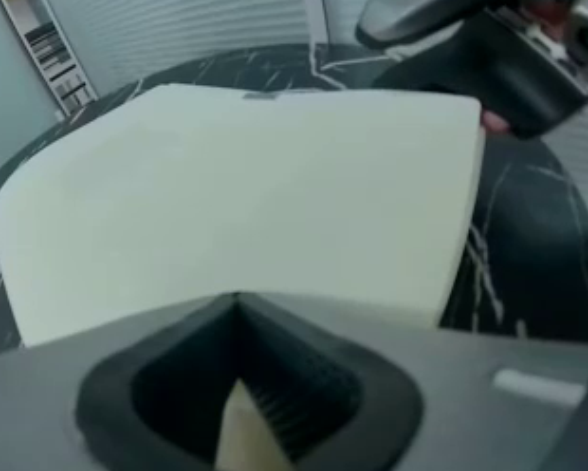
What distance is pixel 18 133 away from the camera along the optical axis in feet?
4.02

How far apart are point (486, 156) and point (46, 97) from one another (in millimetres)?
2268

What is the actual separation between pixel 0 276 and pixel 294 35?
59.5 cm

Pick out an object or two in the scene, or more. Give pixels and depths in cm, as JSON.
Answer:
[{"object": "cream folder", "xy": [234, 204], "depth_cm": 13.9}]

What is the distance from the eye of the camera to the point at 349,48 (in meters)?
0.40

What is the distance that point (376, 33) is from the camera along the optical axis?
0.11 metres

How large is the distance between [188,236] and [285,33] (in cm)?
51.1

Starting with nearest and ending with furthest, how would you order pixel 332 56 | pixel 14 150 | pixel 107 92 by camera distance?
1. pixel 332 56
2. pixel 107 92
3. pixel 14 150

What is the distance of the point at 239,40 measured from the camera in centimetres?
51.4

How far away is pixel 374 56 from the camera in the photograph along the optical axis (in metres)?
0.37

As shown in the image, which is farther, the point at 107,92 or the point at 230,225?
the point at 107,92

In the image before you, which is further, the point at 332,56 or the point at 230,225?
the point at 332,56

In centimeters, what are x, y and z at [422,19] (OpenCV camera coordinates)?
(6.5, -9.3, 10.7)

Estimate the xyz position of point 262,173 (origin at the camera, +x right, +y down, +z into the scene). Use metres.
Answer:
(-0.016, -0.031, 0.145)

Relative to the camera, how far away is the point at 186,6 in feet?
1.57

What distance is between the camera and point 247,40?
50.7cm

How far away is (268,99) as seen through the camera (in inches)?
6.99

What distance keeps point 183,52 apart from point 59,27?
723 millimetres
